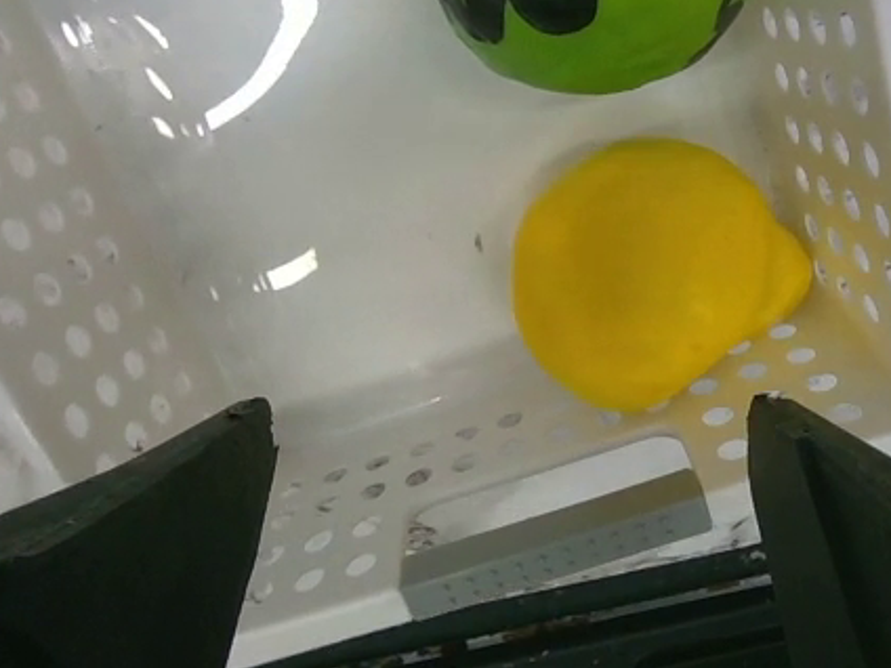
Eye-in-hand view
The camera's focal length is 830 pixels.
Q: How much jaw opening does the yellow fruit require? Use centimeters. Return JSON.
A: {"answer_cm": 7.0}
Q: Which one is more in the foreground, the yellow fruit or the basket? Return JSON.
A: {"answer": "yellow fruit"}
